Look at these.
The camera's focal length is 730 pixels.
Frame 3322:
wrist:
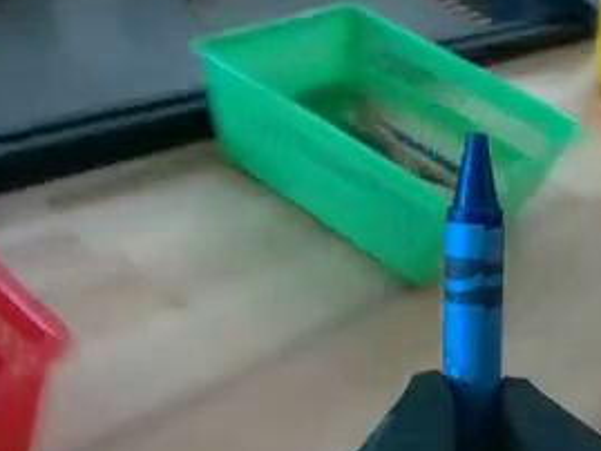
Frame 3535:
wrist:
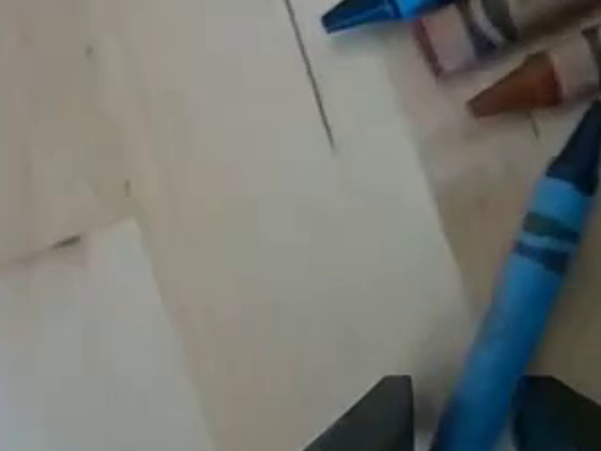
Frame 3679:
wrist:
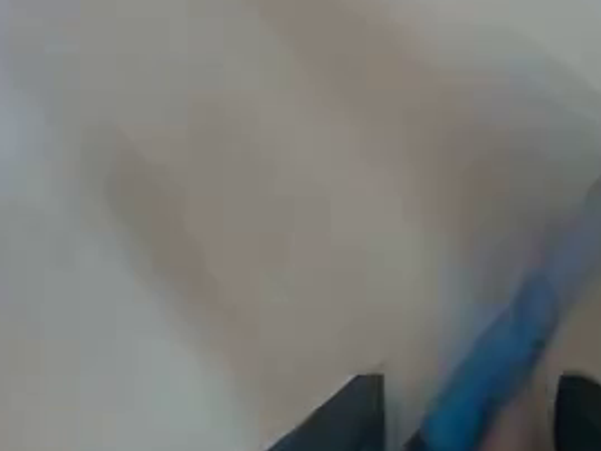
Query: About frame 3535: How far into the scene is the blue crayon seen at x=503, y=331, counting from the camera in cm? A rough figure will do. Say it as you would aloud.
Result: Nine centimetres.
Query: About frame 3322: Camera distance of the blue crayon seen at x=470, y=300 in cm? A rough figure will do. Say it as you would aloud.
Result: Nine centimetres.
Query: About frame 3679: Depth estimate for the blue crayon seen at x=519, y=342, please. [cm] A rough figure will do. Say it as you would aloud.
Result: Ten centimetres.
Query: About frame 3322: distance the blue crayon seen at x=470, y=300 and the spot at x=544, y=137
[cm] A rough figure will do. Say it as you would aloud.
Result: Twenty-seven centimetres.
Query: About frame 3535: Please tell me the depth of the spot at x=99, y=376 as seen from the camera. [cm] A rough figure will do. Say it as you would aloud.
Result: Ten centimetres.
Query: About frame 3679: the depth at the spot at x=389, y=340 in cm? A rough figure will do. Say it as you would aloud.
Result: Ten centimetres.
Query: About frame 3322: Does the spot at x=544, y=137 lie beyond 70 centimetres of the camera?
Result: No.
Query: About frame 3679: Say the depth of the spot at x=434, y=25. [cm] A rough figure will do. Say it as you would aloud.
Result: Twelve centimetres.
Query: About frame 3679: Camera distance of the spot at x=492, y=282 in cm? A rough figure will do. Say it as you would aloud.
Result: Ten centimetres.
